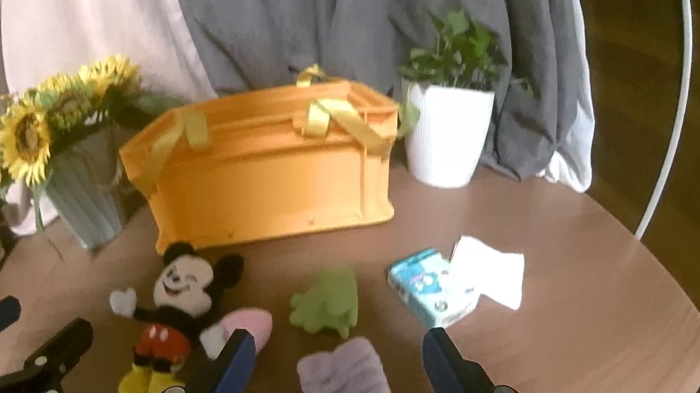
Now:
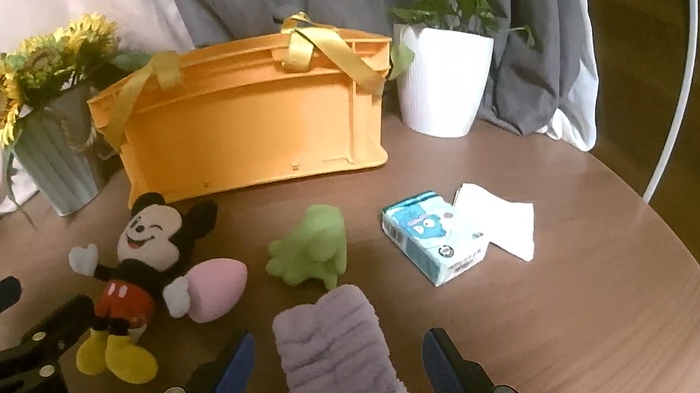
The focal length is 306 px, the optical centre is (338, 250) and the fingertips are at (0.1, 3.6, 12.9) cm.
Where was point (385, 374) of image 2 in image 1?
out of view
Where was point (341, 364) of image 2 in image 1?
out of view
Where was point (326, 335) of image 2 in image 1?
[341, 378]
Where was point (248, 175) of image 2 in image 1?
[269, 228]
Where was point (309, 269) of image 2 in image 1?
[326, 320]
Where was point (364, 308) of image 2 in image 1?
[372, 357]
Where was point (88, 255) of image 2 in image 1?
[128, 299]
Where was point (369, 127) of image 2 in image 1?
[378, 185]
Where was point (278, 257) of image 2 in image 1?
[299, 309]
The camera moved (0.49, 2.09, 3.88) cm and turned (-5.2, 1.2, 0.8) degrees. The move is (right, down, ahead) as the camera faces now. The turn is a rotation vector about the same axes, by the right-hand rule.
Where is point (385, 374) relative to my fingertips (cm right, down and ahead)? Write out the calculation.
In image 1: out of view, so can't triangulate
Depth by eye: about 11.8 cm
Right of the camera: about 2.0 cm
Down from the camera: about 5.1 cm
From the fingertips = (right, down, depth) - fingertips = (2.0, 5.1, 11.8) - (0.1, 3.6, 12.9) = (1.9, 1.5, -1.1) cm
Between the fingers? maybe
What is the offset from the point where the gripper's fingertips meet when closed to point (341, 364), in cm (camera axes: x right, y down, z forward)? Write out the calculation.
In image 1: out of view, so can't triangulate
Depth by eye: about 12.7 cm
Right of the camera: about 0.2 cm
Down from the camera: about 5.0 cm
From the fingertips = (right, down, depth) - fingertips = (0.2, 5.0, 12.7) - (0.1, 3.6, 12.9) = (0.1, 1.4, -0.2) cm
Between the fingers? maybe
